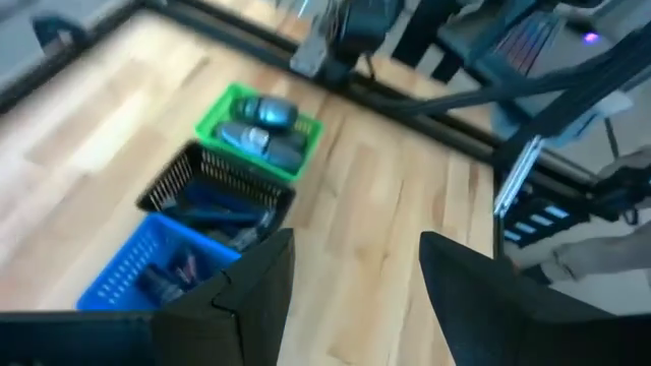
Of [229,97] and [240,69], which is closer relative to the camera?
[229,97]

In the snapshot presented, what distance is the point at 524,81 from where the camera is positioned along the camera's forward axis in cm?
54.0

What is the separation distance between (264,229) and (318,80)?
12.29 inches

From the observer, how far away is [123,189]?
411 mm

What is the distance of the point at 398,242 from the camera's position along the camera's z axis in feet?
1.63

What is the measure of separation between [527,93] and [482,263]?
57.2 cm

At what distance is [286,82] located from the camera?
1.898 feet

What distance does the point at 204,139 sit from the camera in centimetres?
42.0

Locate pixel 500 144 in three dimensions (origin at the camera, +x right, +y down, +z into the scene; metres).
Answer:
(0.342, -0.082, 0.649)

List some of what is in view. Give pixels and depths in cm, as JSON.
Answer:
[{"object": "toiletries", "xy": [267, 112], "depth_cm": 44.1}]

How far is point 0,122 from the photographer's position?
406 mm

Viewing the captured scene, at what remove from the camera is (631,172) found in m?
0.61

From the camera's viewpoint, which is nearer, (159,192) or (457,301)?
(457,301)

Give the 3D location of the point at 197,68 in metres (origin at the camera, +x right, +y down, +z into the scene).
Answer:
(-0.213, -0.193, 0.536)

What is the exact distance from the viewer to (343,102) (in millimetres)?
601

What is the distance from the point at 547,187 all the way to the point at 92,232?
0.77m

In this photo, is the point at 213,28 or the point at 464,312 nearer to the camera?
the point at 464,312

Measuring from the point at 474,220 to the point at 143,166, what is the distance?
0.52 meters
